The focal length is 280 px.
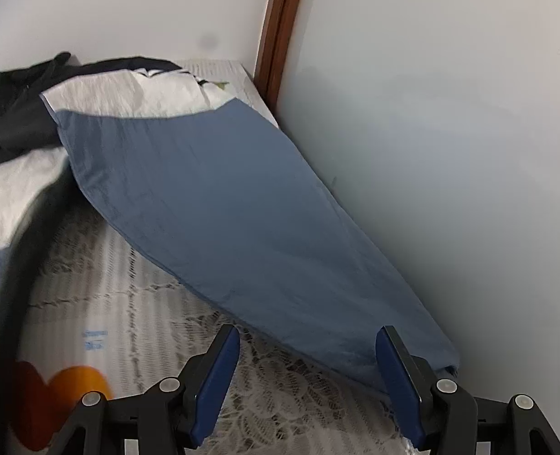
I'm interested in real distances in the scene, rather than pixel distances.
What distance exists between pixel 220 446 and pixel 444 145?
29.1 cm

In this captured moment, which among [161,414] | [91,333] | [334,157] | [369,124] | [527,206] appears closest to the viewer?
[161,414]

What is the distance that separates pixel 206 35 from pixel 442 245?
0.578m

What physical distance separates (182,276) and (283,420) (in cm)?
8.6

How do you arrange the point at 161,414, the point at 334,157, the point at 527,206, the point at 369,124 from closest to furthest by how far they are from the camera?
the point at 161,414 → the point at 527,206 → the point at 369,124 → the point at 334,157

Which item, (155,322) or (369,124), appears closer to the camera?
(155,322)

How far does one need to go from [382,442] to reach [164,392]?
0.369 feet

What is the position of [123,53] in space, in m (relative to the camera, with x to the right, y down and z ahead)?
(-0.332, -0.365, 0.442)

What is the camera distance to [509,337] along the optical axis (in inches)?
6.71

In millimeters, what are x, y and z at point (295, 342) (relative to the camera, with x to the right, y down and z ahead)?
(6, 49, 114)

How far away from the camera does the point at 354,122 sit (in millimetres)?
360

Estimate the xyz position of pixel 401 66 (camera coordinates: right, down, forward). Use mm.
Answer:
(132, -191, 268)

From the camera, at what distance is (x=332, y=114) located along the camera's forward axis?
15.90 inches

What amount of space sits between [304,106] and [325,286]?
0.416 meters

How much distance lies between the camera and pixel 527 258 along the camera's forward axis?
159mm

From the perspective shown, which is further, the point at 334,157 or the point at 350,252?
the point at 334,157

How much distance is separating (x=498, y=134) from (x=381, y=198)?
169 millimetres

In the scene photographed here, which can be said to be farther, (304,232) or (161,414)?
(304,232)

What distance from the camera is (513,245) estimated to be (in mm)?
171

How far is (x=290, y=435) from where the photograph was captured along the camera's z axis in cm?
10.7

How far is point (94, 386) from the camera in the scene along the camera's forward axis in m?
0.104

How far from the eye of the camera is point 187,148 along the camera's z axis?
0.674 feet

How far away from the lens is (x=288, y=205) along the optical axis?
0.176 metres
